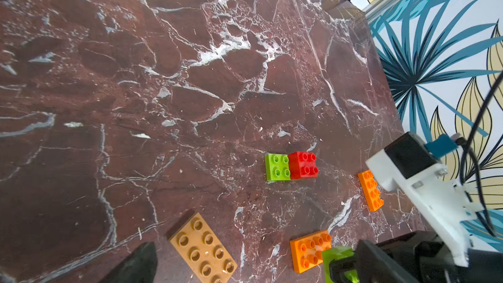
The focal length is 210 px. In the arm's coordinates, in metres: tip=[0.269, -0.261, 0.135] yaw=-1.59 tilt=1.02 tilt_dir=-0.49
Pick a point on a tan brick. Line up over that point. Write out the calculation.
Tan brick: at (205, 254)
Going straight down, the gripper lands at: (178, 239)
Error right in the image ≈ 0.025 m
Error up in the image ≈ -0.014 m
Image right, in the arm's axes = (cos(yaw), sin(yaw)) = (cos(-1.59), sin(-1.59)) = (-0.019, -1.000)
Image up, in the arm's axes = (-sin(yaw), cos(yaw)) = (1.000, -0.019)
Move = error right × image right + error up × image up = 0.025 × (-0.019, -1.000) + (-0.014) × (1.000, -0.019) = (-0.014, -0.025) m
Goal = tip + move = (0.269, -0.261) + (-0.014, -0.025) = (0.255, -0.286) m
Length of the move = √((-0.014)² + (-0.025)²) = 0.029 m
Lined up already (within 0.02 m)? 0.029 ≥ 0.02, so no
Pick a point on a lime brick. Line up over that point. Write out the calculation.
Lime brick: at (329, 258)
Going straight down, the gripper lands at: (178, 239)
Error right in the image ≈ 0.150 m
Error up in the image ≈ -0.021 m
Image right, in the arm's axes = (cos(yaw), sin(yaw)) = (cos(-1.59), sin(-1.59)) = (-0.019, -1.000)
Image up, in the arm's axes = (-sin(yaw), cos(yaw)) = (1.000, -0.019)
Move = error right × image right + error up × image up = 0.150 × (-0.019, -1.000) + (-0.021) × (1.000, -0.019) = (-0.024, -0.150) m
Goal = tip + move = (0.269, -0.261) + (-0.024, -0.150) = (0.245, -0.411) m
Length of the move = √((-0.024)² + (-0.150)²) = 0.152 m
Lined up already (within 0.02 m)? 0.152 ≥ 0.02, so no
